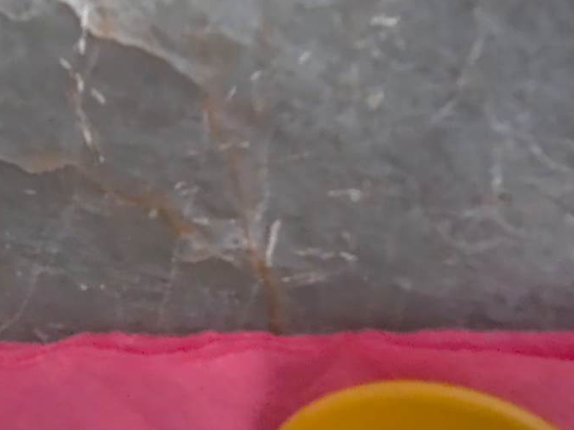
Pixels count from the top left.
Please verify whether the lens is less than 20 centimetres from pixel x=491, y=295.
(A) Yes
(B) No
(A) Yes
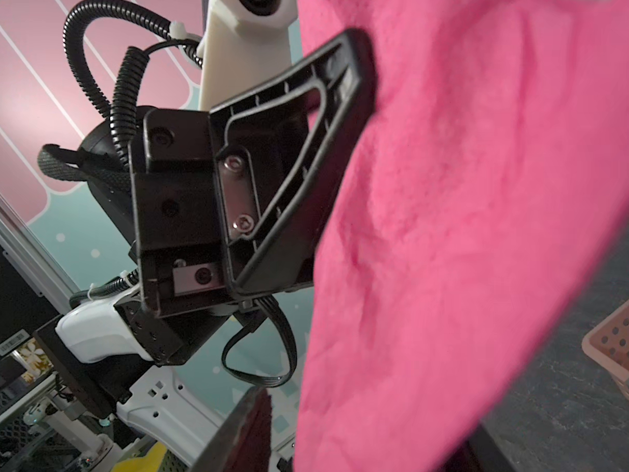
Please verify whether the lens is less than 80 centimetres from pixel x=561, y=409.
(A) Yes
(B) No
(A) Yes
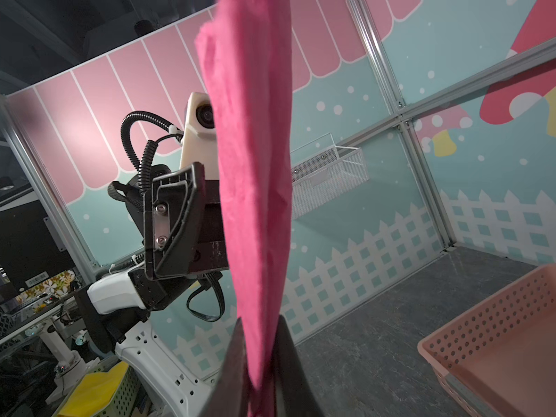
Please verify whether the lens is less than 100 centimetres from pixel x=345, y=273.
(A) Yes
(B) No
(A) Yes
